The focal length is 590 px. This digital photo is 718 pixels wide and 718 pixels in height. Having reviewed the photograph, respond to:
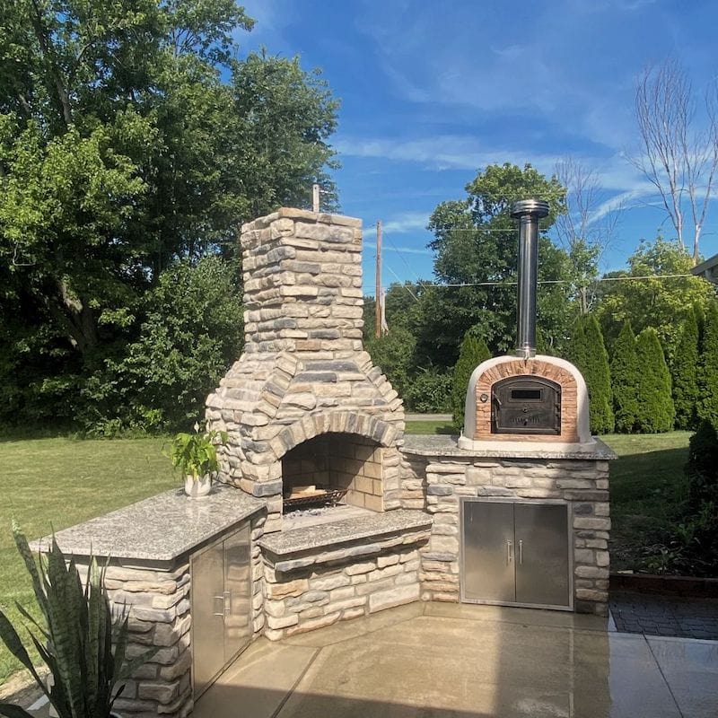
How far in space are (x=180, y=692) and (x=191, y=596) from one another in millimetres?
527

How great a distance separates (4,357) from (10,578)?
984cm

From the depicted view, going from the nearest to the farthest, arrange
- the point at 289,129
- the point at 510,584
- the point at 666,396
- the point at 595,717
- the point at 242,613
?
the point at 595,717
the point at 242,613
the point at 510,584
the point at 666,396
the point at 289,129

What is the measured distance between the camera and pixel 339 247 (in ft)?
16.7

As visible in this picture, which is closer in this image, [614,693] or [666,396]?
[614,693]

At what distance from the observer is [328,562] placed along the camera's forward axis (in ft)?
15.1

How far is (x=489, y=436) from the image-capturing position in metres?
5.11

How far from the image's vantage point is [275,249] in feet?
16.2

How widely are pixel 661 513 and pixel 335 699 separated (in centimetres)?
500

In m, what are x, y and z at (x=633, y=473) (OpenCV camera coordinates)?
(4.15, 1.73, 8.89)

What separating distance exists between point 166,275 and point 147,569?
35.3 feet

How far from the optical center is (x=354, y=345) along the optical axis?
5301 millimetres

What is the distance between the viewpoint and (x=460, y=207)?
1912 centimetres

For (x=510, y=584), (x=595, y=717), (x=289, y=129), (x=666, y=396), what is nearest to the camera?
(x=595, y=717)

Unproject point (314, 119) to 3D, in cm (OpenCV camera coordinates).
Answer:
(-137, -739, 1817)

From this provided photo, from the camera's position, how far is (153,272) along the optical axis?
14.4m

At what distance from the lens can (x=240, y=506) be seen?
4.35 metres

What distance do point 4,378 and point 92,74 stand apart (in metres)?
7.14

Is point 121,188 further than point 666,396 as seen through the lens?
No

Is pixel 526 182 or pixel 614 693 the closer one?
pixel 614 693

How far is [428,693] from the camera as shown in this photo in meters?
3.70

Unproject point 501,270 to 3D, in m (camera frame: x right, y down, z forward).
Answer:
(4.35, -2.71, 18.00)

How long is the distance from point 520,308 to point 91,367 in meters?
11.0
